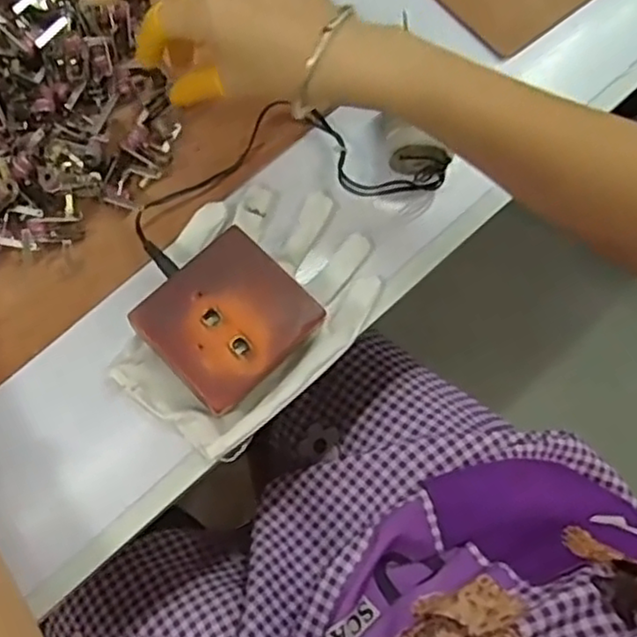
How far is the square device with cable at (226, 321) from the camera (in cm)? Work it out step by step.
Endpoints: (172, 372), (281, 266)
Physical size ~ 8.8 cm
Apparent size = sqrt((281 - 172)**2 + (372 - 266)**2) = 152 px
Focal length ~ 690 px
Depth = focal length * physical size / apparent size = 690 * 8.8 / 152 = 39.9 cm
